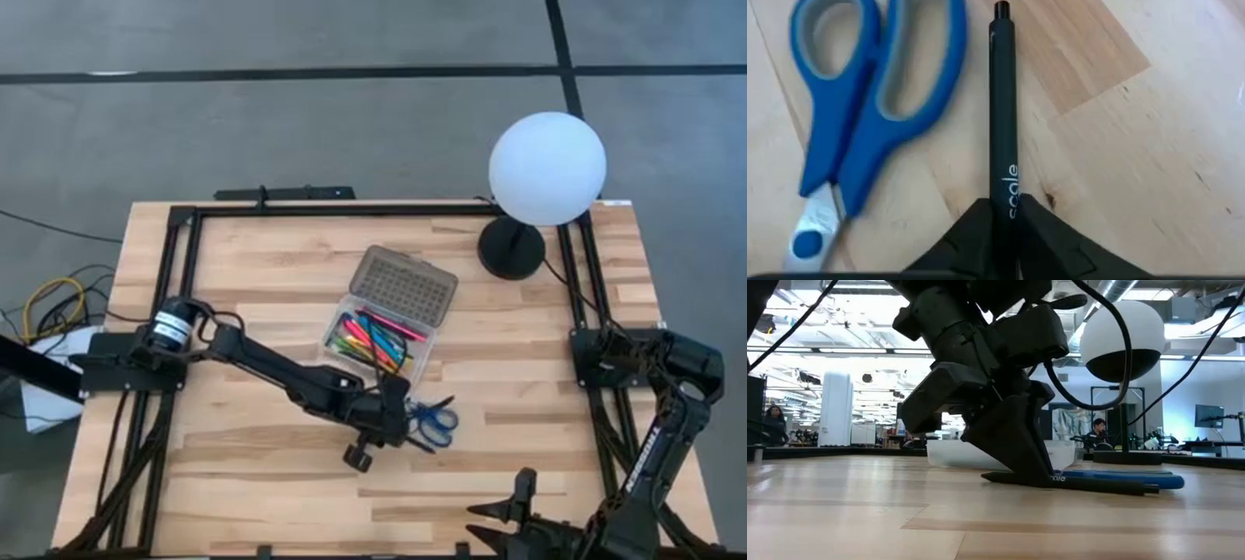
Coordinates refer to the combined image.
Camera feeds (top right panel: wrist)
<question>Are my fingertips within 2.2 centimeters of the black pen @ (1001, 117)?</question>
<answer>No.</answer>
